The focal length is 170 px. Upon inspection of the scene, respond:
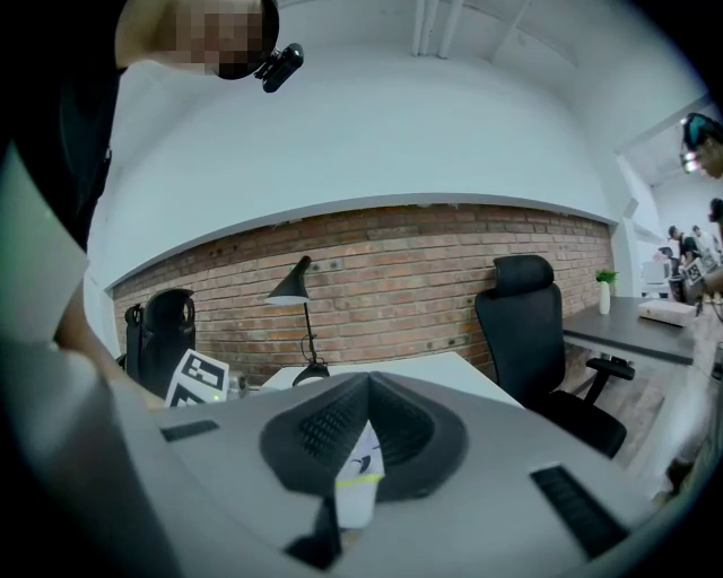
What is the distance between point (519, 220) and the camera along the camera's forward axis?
739 mm

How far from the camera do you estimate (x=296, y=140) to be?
24.58 inches

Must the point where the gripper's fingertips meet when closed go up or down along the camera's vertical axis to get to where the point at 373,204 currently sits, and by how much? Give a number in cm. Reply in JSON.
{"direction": "up", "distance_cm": 41.3}

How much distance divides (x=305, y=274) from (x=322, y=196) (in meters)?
0.351

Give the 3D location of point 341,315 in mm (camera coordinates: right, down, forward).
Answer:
(-111, 121, 760)

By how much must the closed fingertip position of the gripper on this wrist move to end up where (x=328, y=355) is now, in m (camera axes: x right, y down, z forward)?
(-0.172, 0.259, 0.654)

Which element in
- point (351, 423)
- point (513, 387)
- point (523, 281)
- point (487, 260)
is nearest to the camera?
point (351, 423)

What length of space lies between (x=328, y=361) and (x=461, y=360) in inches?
23.29

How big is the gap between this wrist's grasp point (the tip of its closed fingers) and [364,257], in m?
0.679

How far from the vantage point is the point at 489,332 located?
61.6cm

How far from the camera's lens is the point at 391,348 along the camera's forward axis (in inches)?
29.64

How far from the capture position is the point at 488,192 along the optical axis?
23.77 inches

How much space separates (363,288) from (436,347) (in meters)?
0.441

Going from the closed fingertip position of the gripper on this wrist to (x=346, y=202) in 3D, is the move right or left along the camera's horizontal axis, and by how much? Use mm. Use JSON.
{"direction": "left", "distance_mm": 74}

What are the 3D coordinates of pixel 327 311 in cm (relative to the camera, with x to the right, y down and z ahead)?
(-17.9, 10.2, 76.2)

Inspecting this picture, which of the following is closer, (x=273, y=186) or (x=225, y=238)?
(x=273, y=186)

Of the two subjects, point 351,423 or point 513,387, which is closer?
point 351,423

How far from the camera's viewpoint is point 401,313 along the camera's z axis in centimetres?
75.3

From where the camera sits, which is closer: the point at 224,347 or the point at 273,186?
the point at 273,186

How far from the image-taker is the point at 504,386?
542mm

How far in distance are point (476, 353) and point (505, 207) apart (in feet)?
2.667

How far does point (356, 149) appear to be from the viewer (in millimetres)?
618

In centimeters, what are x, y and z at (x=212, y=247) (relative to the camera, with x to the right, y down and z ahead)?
(-89.3, -23.9, 78.3)

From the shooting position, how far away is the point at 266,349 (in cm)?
76.9

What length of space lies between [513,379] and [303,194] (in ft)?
3.869

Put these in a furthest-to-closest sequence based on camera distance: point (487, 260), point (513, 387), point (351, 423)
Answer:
1. point (487, 260)
2. point (513, 387)
3. point (351, 423)

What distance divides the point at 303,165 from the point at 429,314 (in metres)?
0.873
